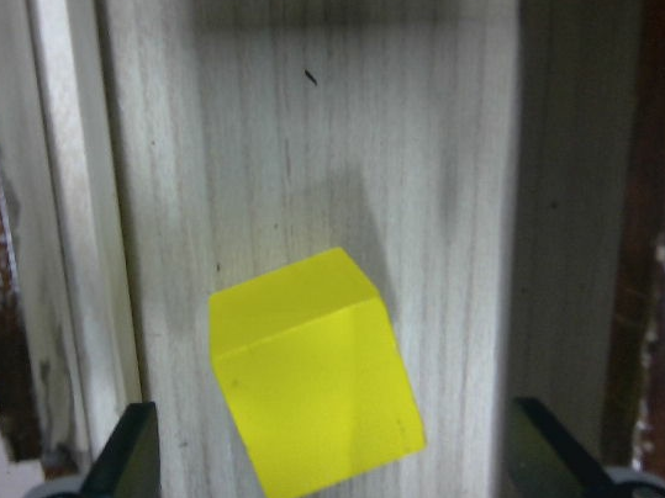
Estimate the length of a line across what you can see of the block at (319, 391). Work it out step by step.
Physical size ≈ 6.6 cm
Edges: (273, 272), (353, 476)
Size in the image = sqrt((353 - 273)^2 + (476 - 272)^2) = 219 px
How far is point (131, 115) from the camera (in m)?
0.18
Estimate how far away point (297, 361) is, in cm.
15.4
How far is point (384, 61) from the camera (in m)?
0.19
